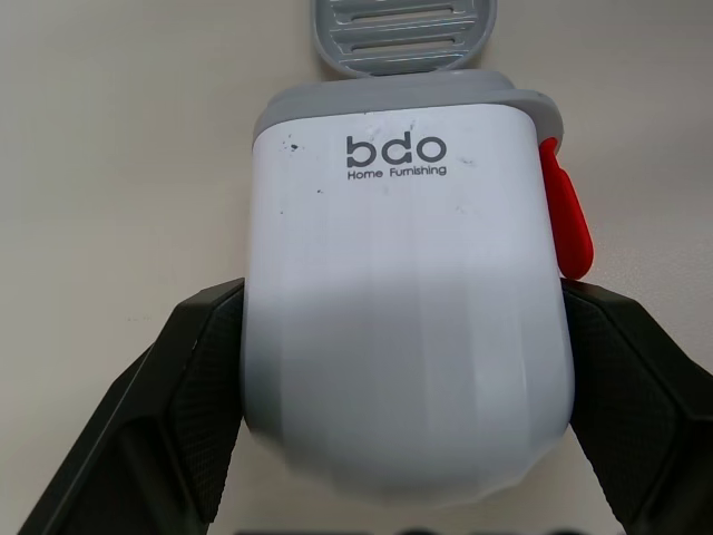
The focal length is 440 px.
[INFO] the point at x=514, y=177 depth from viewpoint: 3.3 inches
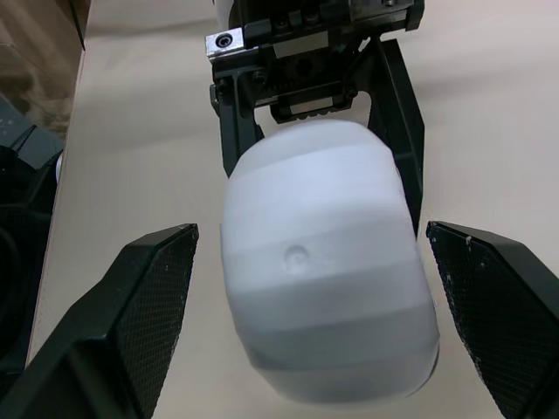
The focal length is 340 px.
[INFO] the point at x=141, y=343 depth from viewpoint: 2.5 inches
